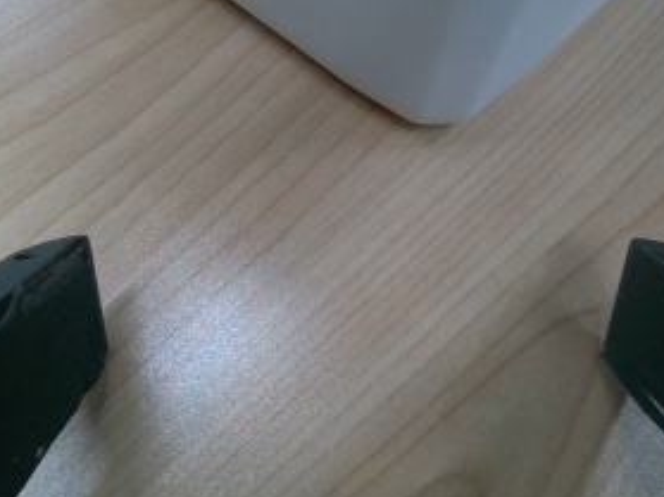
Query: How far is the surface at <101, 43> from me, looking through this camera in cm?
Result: 13.0
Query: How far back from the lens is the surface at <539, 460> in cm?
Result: 9.4
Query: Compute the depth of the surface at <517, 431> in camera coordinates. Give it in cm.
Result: 9.6
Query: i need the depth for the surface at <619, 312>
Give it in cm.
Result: 8.4
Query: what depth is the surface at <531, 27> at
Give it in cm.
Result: 10.2
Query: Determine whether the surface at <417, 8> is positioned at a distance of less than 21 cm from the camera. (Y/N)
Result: Y
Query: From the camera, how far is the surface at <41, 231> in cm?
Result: 10.9
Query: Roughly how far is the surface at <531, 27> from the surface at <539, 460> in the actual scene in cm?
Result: 8.3
